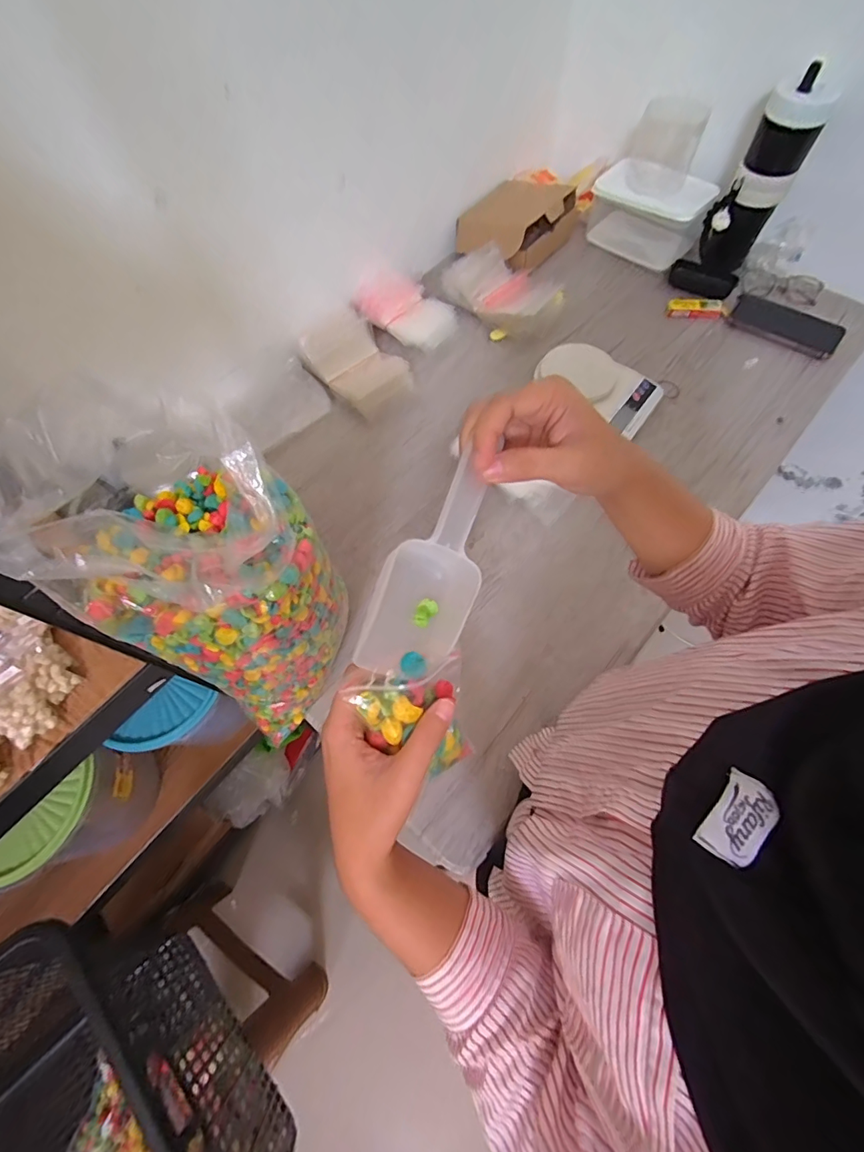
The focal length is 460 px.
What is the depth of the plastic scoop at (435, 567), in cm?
26.3
